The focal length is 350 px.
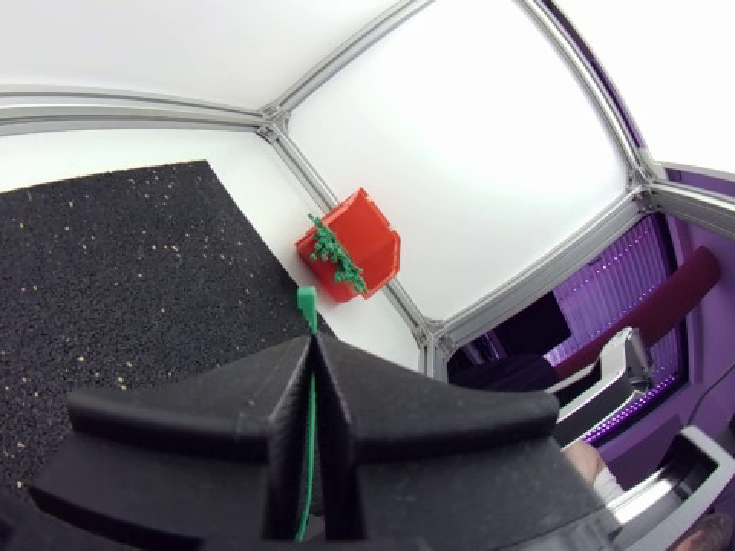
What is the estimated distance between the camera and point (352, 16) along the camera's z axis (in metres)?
0.591

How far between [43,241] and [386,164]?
28.68 inches

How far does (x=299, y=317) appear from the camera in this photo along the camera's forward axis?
0.463m

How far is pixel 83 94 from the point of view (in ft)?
0.832

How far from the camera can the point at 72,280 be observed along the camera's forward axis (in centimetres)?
19.9

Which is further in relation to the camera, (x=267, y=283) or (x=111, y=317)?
(x=267, y=283)

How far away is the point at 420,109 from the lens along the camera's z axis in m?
0.745

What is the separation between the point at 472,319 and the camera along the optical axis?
34.41 inches

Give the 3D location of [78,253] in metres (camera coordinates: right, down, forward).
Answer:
(-0.235, -0.014, 0.213)

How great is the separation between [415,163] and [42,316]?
77.6 centimetres

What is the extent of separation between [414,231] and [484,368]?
60.3cm

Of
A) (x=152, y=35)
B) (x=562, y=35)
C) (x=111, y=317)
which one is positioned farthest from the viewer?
(x=562, y=35)

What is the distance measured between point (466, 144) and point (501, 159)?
0.309ft

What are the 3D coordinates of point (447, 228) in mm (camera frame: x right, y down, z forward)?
(200, -112, 836)

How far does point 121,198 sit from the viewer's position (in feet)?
0.932

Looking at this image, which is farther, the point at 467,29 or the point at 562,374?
the point at 562,374

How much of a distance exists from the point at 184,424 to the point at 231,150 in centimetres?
64.8

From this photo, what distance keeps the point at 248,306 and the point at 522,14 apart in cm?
89.1

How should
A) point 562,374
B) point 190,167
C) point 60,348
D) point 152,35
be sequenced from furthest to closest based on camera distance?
point 562,374 > point 190,167 > point 152,35 > point 60,348

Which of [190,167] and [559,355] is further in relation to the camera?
[559,355]

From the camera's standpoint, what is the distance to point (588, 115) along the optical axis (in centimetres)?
68.4

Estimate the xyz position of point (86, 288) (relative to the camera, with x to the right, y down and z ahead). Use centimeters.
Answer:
(-21.9, 1.5, 20.8)

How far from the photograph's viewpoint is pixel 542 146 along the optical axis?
0.733m
